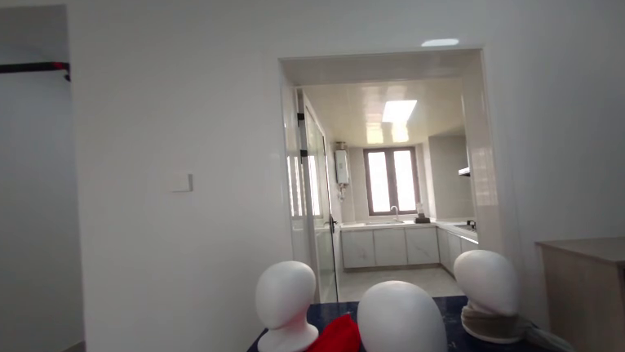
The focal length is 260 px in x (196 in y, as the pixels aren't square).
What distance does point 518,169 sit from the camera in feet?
2.88

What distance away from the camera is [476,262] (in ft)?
2.00

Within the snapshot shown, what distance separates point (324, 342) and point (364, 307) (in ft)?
1.10

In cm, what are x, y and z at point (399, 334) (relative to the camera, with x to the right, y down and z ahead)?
(14.5, 35.9, 39.0)

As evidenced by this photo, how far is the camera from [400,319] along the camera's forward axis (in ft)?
1.33

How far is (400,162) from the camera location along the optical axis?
432.5 centimetres

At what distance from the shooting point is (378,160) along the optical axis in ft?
14.64

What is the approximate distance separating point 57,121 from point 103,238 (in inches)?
27.65

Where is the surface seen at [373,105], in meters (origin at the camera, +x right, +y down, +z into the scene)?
(0.743, -1.123, 3.134)

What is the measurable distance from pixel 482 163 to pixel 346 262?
135.30 inches

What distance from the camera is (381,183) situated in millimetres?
4489

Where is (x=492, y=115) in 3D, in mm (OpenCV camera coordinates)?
(708, -325, 922)

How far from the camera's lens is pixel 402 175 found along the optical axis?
14.376ft

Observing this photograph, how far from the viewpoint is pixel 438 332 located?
38.3cm

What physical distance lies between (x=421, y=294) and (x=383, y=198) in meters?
4.24

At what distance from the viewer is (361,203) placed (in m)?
4.36
